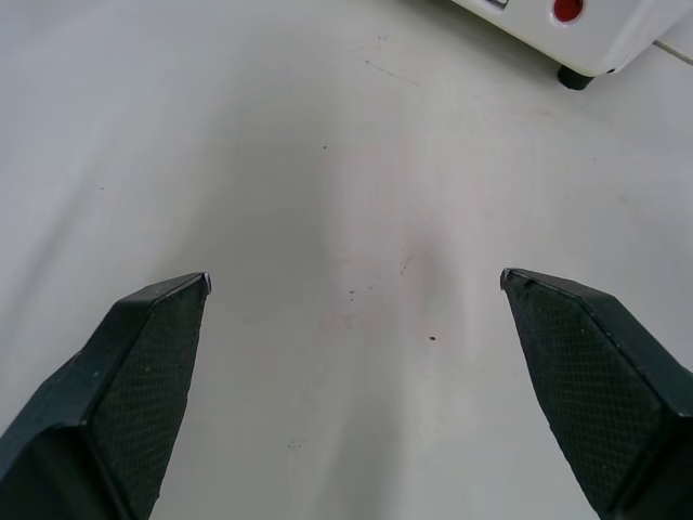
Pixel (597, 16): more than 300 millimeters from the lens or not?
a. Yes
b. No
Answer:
b. No
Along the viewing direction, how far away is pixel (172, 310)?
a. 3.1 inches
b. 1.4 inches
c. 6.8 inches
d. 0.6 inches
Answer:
a. 3.1 inches
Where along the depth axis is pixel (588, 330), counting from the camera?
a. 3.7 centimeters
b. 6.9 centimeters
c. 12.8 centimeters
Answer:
b. 6.9 centimeters
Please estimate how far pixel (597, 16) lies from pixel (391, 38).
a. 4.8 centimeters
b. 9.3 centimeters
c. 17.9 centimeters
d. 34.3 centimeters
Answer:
b. 9.3 centimeters
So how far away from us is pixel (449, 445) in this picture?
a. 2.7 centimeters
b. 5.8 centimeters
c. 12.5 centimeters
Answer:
c. 12.5 centimeters
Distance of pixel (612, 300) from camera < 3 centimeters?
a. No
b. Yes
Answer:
a. No
